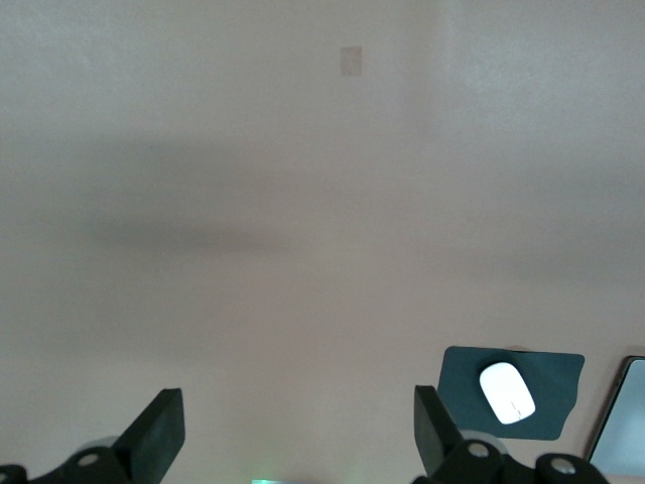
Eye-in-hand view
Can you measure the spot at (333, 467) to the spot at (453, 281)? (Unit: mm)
The distance is about 367 millimetres.
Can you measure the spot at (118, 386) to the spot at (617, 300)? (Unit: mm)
The distance is about 719 millimetres.
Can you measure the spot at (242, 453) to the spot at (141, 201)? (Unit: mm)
The distance is about 422 millimetres.
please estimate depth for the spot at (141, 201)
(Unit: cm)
Somewhere near 48.2 centimetres.
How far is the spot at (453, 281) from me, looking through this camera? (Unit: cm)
51.7 centimetres.
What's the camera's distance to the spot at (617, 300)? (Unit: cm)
Roughly 52.6 centimetres from the viewpoint.
